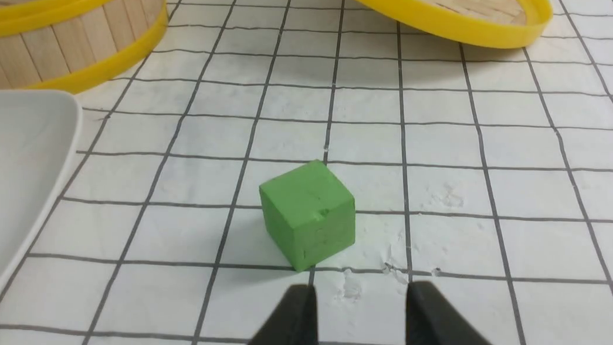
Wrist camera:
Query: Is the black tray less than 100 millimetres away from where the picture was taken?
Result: This photo doesn't show any black tray.
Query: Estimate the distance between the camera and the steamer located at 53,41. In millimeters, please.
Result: 354 millimetres
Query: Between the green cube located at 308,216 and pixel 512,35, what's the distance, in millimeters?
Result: 223 millimetres
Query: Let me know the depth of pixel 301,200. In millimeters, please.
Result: 246 millimetres
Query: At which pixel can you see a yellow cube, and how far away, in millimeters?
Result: This image doesn't seem to have a yellow cube in it.
